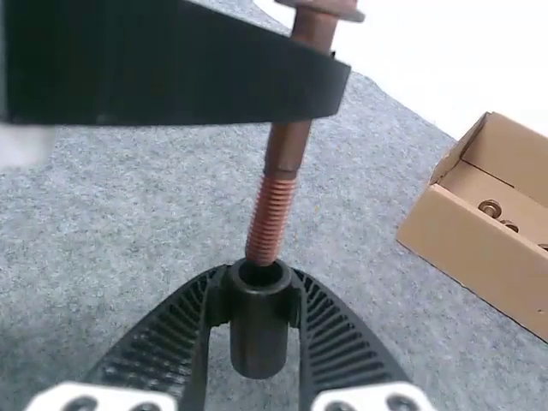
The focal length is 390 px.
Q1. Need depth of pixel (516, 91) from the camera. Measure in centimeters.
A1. about 43.1 cm

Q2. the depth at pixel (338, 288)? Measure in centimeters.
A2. about 29.6 cm

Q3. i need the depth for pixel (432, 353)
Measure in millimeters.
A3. about 277 mm

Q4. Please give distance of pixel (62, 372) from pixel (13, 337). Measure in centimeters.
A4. about 3.7 cm

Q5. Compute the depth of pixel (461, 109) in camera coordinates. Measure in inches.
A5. about 18.9 in

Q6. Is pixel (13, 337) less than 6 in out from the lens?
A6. nope

